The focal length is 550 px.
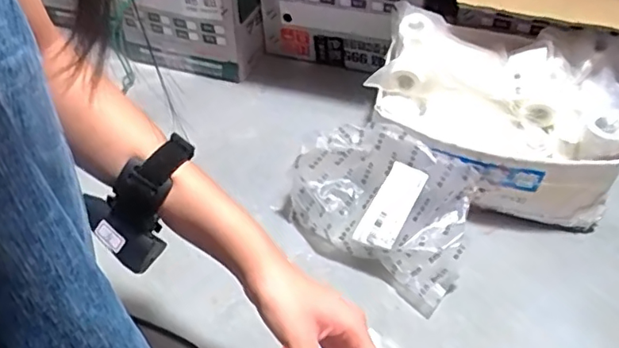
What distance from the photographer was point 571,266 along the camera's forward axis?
24.28 inches

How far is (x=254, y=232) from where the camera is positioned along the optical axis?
1.294 ft

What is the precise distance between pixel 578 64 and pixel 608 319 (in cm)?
27.9

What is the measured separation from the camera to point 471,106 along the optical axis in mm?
611

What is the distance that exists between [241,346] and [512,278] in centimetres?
30.0

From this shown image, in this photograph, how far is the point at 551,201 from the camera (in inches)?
24.01

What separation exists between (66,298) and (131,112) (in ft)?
0.591

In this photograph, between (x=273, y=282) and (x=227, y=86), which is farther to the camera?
(x=227, y=86)

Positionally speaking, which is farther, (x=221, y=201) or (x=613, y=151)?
(x=613, y=151)

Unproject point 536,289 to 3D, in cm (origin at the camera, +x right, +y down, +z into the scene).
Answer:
(24.4, 12.5, 59.3)

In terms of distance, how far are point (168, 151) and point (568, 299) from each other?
44.5 centimetres

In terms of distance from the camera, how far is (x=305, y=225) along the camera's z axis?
2.118 ft

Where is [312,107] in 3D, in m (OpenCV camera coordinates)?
(0.004, -0.096, 0.799)

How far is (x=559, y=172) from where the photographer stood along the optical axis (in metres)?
0.576

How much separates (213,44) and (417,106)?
33.9cm

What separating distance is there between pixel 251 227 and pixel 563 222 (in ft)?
1.355

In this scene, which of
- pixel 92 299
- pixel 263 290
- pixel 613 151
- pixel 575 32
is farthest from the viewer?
pixel 575 32

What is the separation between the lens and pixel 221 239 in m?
0.388

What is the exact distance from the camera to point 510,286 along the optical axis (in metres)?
0.597

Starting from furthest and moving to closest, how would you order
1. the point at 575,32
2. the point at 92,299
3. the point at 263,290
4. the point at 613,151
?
1. the point at 575,32
2. the point at 613,151
3. the point at 263,290
4. the point at 92,299

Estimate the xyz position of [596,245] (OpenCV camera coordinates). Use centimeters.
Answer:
(33.4, 8.4, 64.0)

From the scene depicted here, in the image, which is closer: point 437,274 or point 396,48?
point 437,274

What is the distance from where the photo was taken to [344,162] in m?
0.605
